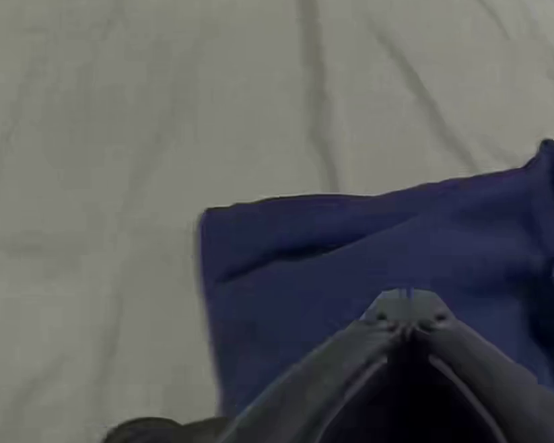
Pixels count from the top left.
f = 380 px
i need the depth for the surface at (180, 326)
Measure in cm. No need to be exact. Answer in JSON.
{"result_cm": 23}
Does the surface at (133, 15) appear closer to the camera than the surface at (157, 361) in this picture? Answer in JSON.
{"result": false}
Depth of the surface at (138, 19) from the viewer? Measure in cm. No need to be exact. Answer in JSON.
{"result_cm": 34}
I'd like the distance from the camera to the surface at (448, 14). Measure in cm. No need to be exact. Answer in JSON.
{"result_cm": 41}
Say the depth of the surface at (509, 303). Measure in cm. No need to be exact. Answer in JSON.
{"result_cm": 22}
In this picture, how far from the camera is the surface at (218, 19)? Measure in cm. No need to be exact. Answer in JSON.
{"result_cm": 35}
Could you work out the distance between the surface at (448, 14) and the surface at (133, 15)? Measure in cm. No need to be exact. Answer in JSON.
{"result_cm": 39}
